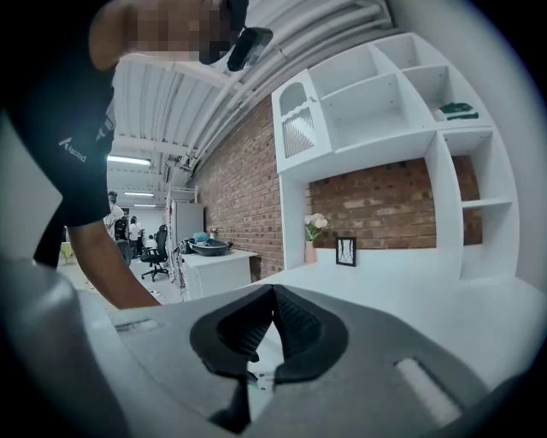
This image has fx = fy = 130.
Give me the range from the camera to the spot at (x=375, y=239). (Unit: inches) 24.2 in
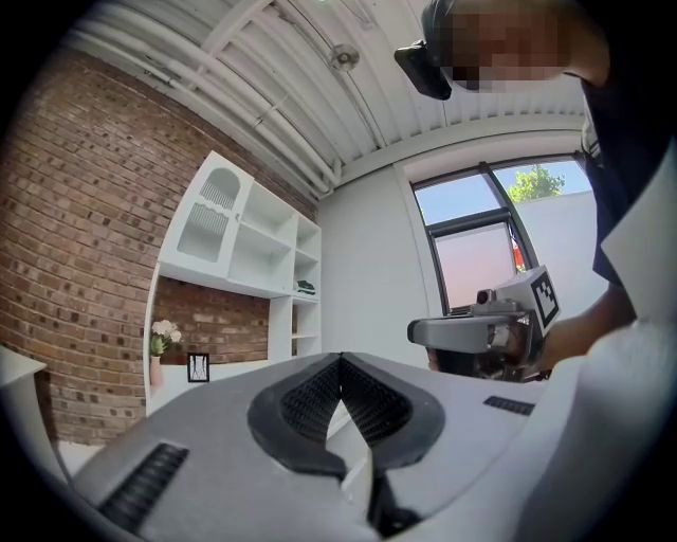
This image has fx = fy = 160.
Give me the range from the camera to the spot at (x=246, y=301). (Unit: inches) 40.8 in
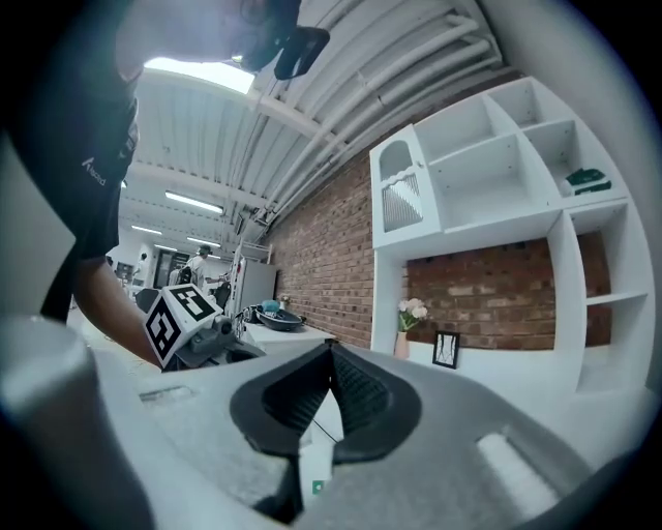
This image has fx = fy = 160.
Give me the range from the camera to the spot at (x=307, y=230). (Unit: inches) 83.2 in
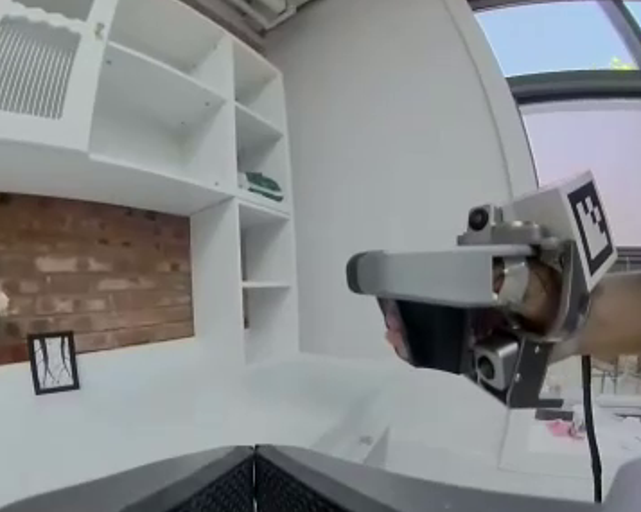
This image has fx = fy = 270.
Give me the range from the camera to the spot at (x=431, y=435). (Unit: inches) 36.3 in
